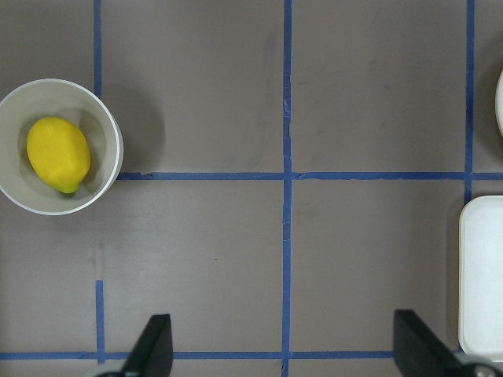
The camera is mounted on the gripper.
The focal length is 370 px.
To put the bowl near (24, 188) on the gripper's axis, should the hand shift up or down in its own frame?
The gripper should go up.

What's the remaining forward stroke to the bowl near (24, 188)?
That'd be 270 mm.

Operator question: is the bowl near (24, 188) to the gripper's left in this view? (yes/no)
yes

